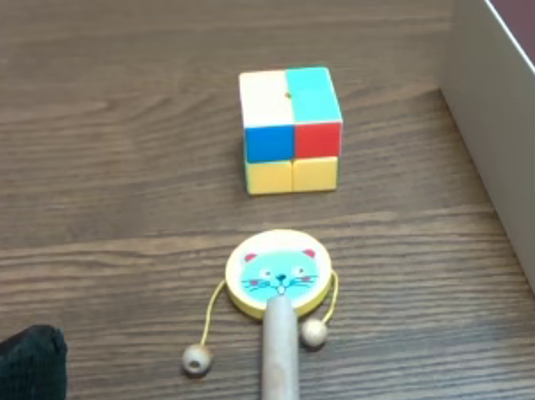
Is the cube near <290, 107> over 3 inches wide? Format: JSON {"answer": false}
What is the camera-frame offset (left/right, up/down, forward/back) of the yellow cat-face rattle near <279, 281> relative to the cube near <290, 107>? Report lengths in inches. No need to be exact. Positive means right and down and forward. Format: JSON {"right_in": 0, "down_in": 3, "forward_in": -1}
